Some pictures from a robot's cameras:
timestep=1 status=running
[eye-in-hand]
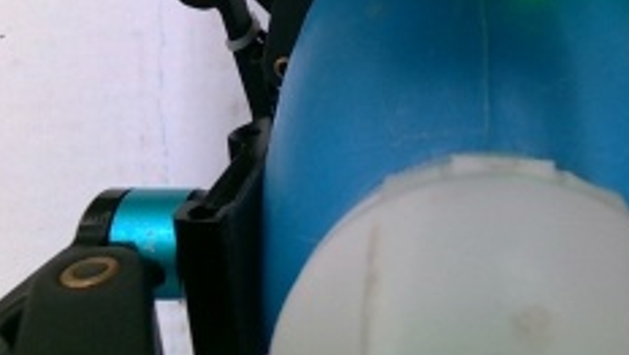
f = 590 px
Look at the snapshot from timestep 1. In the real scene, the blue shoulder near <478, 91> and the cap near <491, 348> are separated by 0.03 meters, point to point.
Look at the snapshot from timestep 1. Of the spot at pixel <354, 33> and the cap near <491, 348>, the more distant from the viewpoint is the spot at pixel <354, 33>.
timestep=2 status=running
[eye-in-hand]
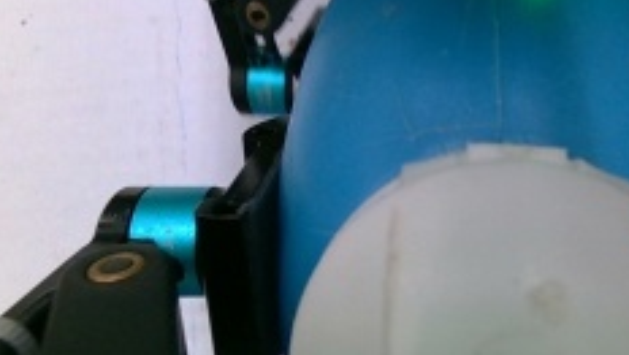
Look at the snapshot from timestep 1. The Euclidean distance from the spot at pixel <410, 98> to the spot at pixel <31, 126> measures 0.27 meters.
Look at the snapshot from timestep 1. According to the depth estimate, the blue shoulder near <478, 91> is 0.07 meters from the camera.
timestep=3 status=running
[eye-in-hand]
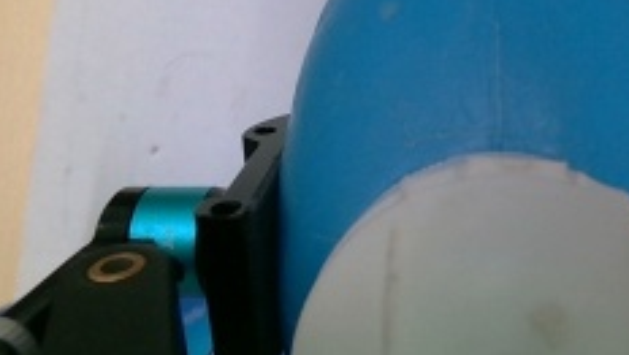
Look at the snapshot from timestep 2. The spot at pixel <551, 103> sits 0.07 meters from the camera.
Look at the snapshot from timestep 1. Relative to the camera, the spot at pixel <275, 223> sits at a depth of 0.08 meters.
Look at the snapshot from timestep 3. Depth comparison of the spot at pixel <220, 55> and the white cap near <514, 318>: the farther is the spot at pixel <220, 55>.
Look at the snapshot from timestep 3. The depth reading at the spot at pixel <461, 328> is 0.06 meters.
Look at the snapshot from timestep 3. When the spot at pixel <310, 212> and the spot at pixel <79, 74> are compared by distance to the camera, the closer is the spot at pixel <310, 212>.
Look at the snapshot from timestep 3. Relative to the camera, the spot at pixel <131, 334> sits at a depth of 0.07 meters.
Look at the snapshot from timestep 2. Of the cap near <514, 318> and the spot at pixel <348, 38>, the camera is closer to the cap near <514, 318>.
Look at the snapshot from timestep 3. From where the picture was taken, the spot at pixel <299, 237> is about 0.08 meters away.
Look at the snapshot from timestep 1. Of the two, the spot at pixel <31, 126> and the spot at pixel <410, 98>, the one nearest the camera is the spot at pixel <410, 98>.
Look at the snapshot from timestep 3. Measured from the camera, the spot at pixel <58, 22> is 0.43 meters away.
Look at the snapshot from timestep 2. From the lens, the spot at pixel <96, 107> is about 0.30 meters away.
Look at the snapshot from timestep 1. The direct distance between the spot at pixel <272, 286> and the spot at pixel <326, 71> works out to 0.03 meters.
